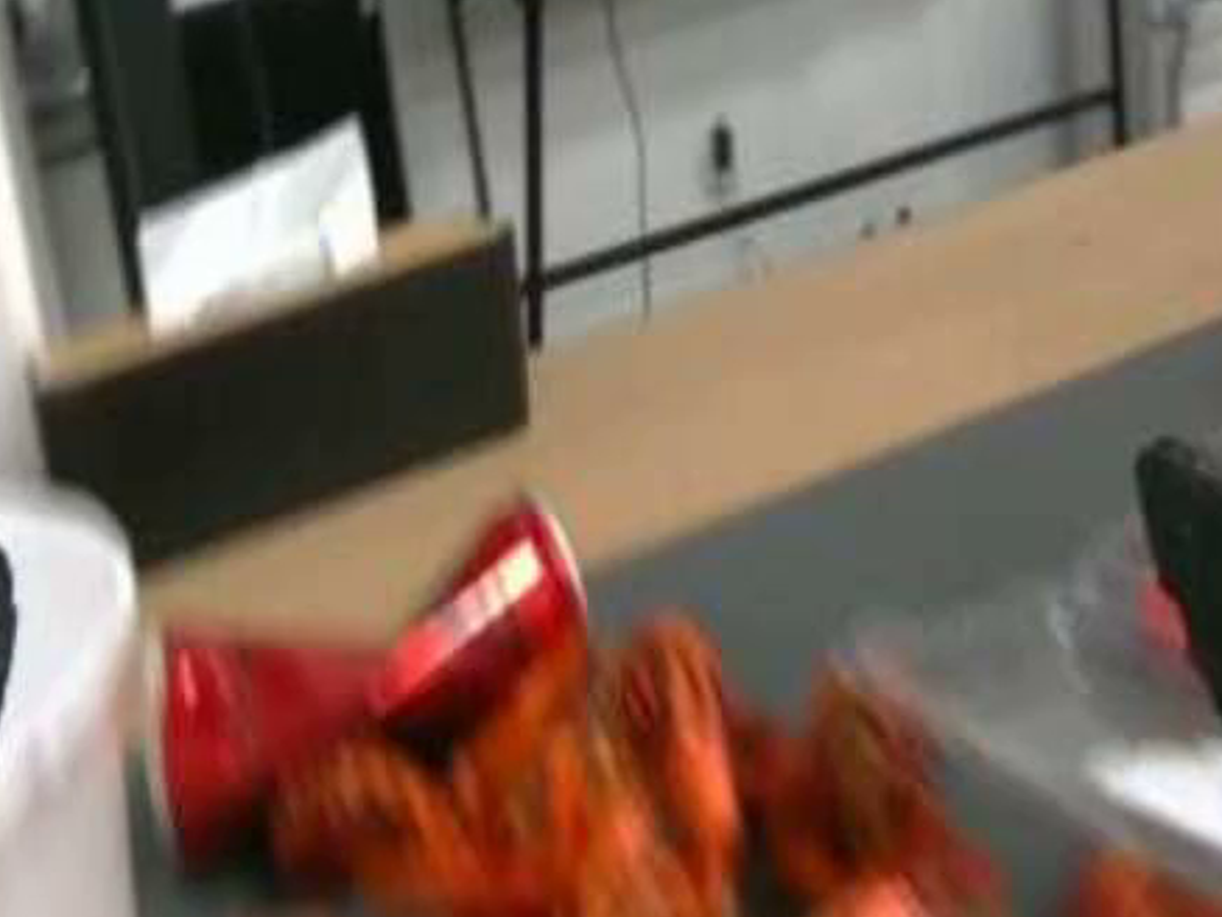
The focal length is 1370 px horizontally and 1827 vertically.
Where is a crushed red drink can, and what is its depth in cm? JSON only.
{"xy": [253, 705], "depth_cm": 39.0}
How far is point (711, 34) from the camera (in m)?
2.917
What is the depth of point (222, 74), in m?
2.638
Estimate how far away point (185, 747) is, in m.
0.384
